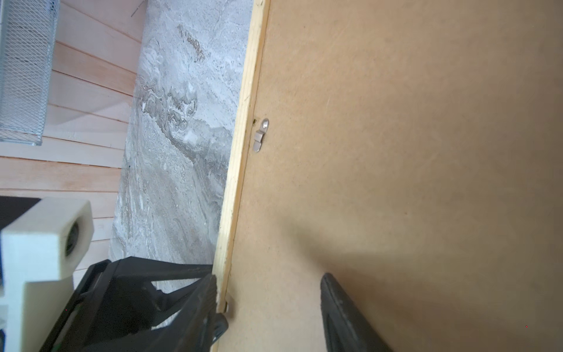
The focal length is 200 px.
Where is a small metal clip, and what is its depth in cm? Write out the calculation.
Position in the image: (261, 132)
Edge pixels: (254, 150), (265, 118)
Apparent span = sqrt((265 - 254)^2 + (150 - 118)^2) = 34 px
Physical span: about 2.3 cm
Depth = focal length * physical span / apparent span = 200 * 2.3 / 34 = 13.5 cm
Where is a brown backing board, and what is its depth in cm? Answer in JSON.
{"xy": [401, 189], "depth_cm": 8.4}
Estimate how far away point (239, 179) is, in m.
0.150
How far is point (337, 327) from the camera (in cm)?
7.2
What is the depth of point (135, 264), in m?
0.160
